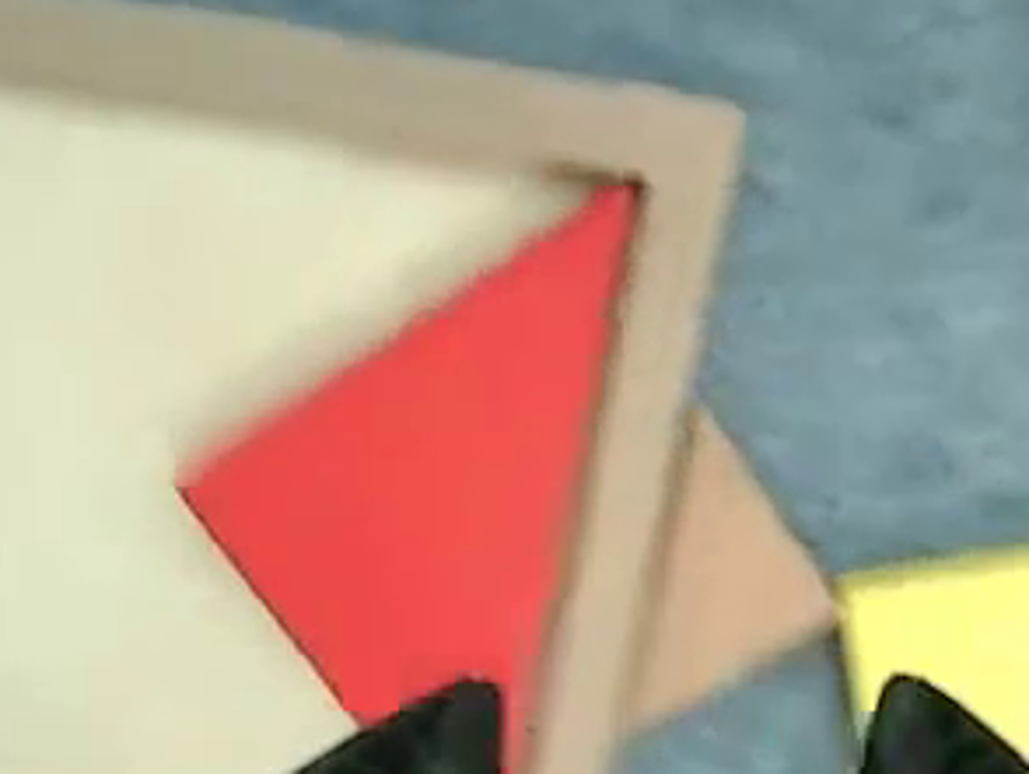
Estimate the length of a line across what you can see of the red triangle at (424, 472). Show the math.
True size ~ 4.3 cm
Opposite edges: (243, 432), (578, 506)
Size in pixels = sqrt((578 - 243)**2 + (506 - 432)**2) = 343 px
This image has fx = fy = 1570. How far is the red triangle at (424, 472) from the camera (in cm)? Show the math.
Depth = focal length * true size / size in pixels = 1570 * 4.3 / 343 = 19.7 cm
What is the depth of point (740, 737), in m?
0.215
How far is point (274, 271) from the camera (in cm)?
19.6
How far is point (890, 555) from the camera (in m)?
0.207
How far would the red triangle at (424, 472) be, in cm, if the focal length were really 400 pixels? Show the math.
Depth = focal length * true size / size in pixels = 400 * 4.3 / 343 = 5.0 cm
